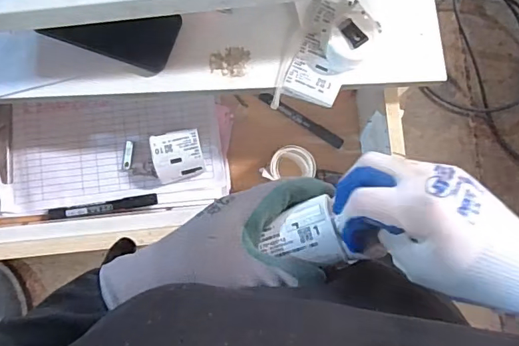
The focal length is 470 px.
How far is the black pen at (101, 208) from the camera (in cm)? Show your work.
Edges: (46, 217), (157, 200)
Actual span across the view ≈ 14.9 cm
Span in pixels = √((157 − 46)² + (217 − 200)²) = 112 px
Distance = focal length × actual span / span in pixels = 470 × 14.9 / 112 = 62.5 cm
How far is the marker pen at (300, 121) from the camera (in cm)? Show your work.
Edges: (259, 94), (343, 146)
Actual span across the view ≈ 14.7 cm
Span in pixels = √((343 − 259)² + (146 − 94)²) = 99 px
Distance = focal length × actual span / span in pixels = 470 × 14.7 / 99 = 69.8 cm
